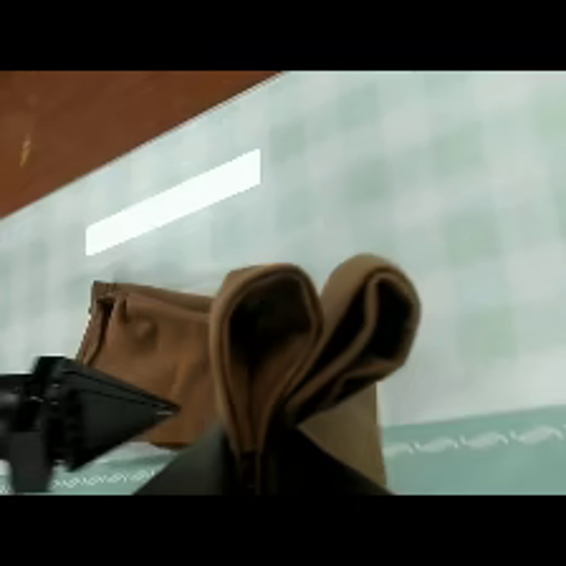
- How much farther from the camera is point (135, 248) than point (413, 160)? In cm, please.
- about 17.7 centimetres
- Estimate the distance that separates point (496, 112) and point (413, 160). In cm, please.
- about 7.0 centimetres
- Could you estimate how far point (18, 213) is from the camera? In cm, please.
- about 81.7 centimetres
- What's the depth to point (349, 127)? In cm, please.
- about 52.9 centimetres
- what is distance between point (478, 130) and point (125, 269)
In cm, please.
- about 39.6 centimetres
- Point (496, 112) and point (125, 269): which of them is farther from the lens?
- point (125, 269)
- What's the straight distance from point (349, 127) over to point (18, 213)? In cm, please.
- about 50.6 centimetres
